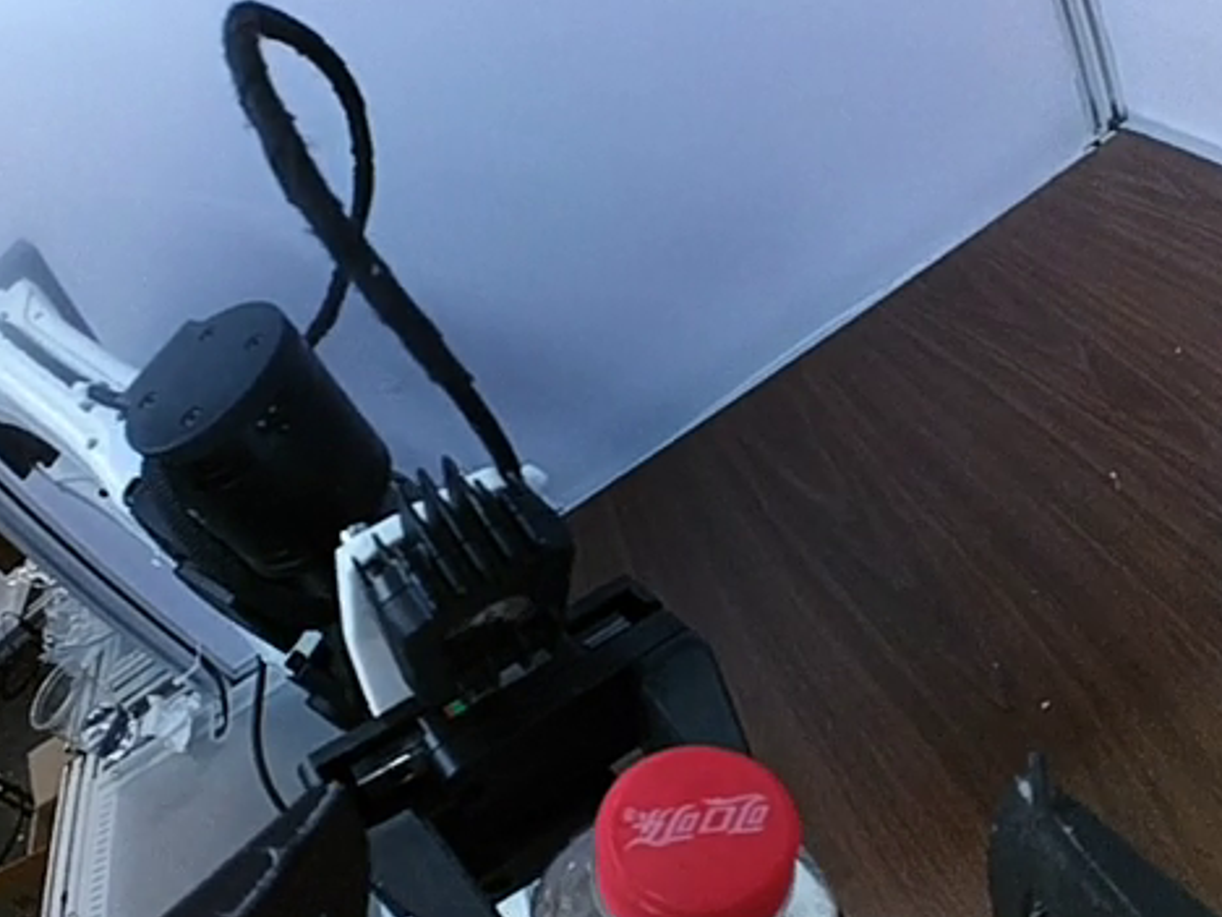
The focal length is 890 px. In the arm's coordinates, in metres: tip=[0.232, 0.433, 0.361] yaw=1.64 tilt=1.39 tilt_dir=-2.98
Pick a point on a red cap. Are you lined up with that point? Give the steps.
Red cap: at (695, 826)
Spot straight below the gripper: (754, 894)
Error right in the image ≈ -0.007 m
Error up in the image ≈ 0.011 m
Image right, in the arm's axes = (cos(yaw), sin(yaw)) = (cos(1.64), sin(1.64)) = (-0.069, 0.998)
Image up, in the arm's axes = (-sin(yaw), cos(yaw)) = (-0.998, -0.069)
Move = error right · image right + error up · image up = -0.007 · (-0.069, 0.998) + 0.011 · (-0.998, -0.069) = (-0.010, -0.008) m
Target = tip + move = (0.232, 0.433) + (-0.010, -0.008) = (0.222, 0.425) m
Distance to move = √((-0.010)² + (-0.008)²) = 0.013 m
Lined up (within 0.02 m)? 0.013 < 0.02, so yes
